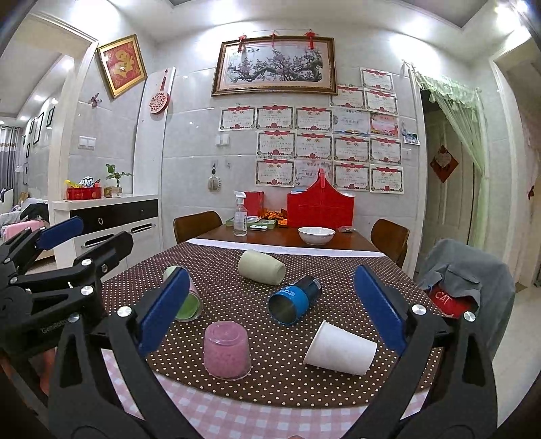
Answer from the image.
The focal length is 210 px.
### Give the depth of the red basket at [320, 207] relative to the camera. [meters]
1.236 m

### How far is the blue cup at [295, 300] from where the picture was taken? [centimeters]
34.1 cm

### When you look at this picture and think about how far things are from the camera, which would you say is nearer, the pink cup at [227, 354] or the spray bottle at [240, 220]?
The pink cup

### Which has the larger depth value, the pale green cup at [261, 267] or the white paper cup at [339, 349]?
The pale green cup

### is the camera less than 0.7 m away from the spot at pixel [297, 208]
No

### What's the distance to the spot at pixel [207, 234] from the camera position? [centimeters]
100.0 cm

